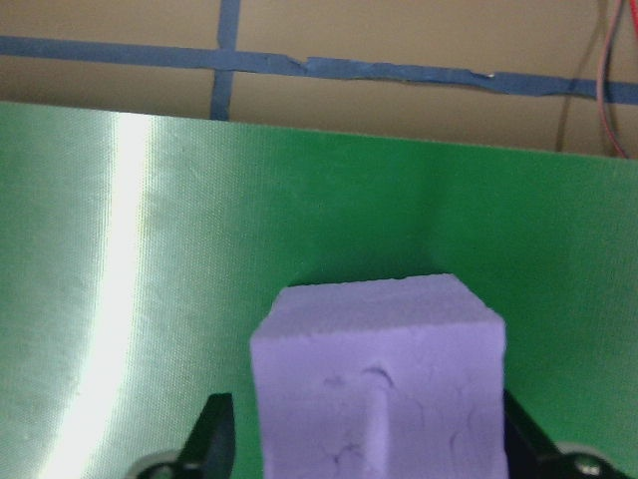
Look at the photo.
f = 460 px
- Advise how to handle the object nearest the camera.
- Grip it gently but firmly by its opposite sides, since its surface looks cracked.
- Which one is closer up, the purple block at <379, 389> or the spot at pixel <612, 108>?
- The purple block at <379, 389>.
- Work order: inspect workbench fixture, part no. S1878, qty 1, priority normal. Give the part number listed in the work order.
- S1878
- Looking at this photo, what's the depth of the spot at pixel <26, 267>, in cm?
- Approx. 17.8 cm.
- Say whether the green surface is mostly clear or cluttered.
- Mostly clear
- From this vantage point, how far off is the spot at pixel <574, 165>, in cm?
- Approx. 15.7 cm.
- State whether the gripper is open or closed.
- The gripper's fingers are apart, on either side of the object, so it is at least partly open.
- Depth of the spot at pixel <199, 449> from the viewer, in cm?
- Approx. 11.3 cm.
